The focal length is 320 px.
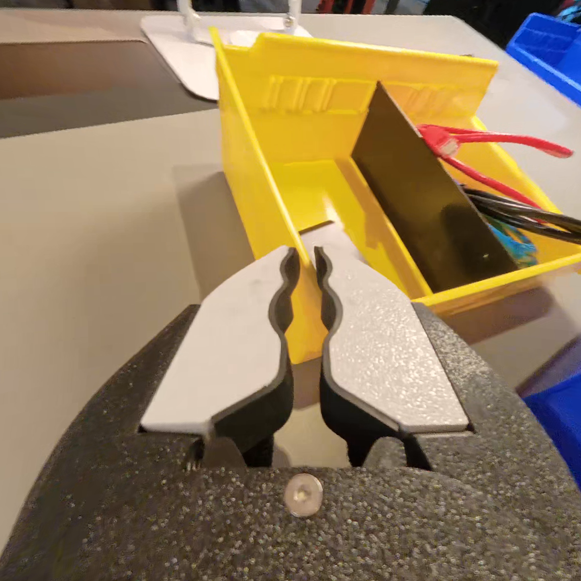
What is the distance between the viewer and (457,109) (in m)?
0.31

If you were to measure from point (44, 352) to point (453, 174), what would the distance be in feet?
1.20

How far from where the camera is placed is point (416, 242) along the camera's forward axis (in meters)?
0.27

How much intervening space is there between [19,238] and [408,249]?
0.936 ft

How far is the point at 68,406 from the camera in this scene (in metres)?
0.18

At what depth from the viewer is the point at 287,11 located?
2466 mm

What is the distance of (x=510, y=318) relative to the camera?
0.908 ft

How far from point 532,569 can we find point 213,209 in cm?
26.2

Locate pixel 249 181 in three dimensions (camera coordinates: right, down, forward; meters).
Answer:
(-0.024, -0.067, 0.191)

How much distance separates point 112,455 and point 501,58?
0.86 meters

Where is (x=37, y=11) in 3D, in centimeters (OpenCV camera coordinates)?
(-26.2, -29.3, 33.6)

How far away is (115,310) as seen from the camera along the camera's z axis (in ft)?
0.69

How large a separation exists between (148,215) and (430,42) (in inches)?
24.35

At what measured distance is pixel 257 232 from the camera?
0.20m

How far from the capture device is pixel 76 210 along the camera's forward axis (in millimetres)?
237

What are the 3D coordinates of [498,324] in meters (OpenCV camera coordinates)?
(0.180, 0.027, 0.270)

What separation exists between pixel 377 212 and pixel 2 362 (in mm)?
284

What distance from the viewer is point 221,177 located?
0.929 ft
